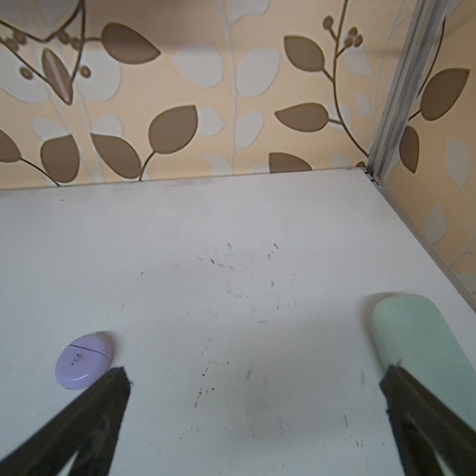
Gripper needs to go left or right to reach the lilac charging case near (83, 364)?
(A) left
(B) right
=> A
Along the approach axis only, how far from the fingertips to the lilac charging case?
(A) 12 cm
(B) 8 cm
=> A
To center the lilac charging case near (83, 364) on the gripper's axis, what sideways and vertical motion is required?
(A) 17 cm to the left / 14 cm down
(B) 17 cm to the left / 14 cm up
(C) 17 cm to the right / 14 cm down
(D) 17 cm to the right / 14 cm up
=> A
